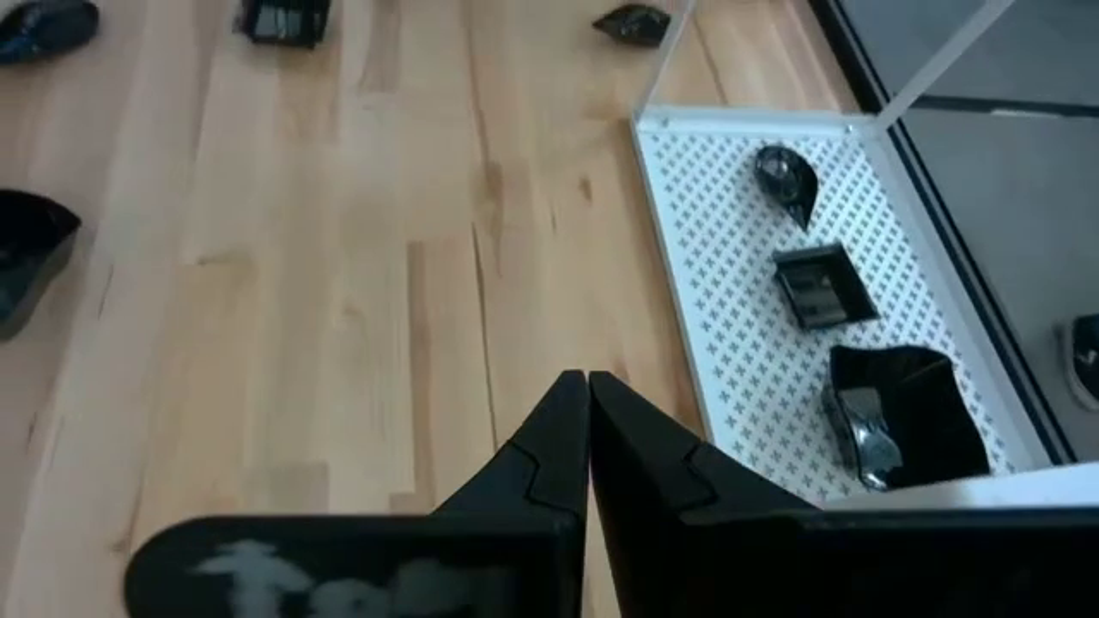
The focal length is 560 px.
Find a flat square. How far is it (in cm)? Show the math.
Pixel: (816, 285)
Edges: (803, 249), (841, 324)
Size in the image = √((841 - 803)² + (324 - 249)²) = 84 px
Real size ≈ 5.8 cm
Distance = focal length × real size / size in the image = 560 × 5.8 / 84 = 38.7 cm
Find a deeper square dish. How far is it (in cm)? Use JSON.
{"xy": [893, 412], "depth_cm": 35.0}
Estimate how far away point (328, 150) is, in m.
0.378
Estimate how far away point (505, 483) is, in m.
0.064
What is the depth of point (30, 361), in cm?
28.7
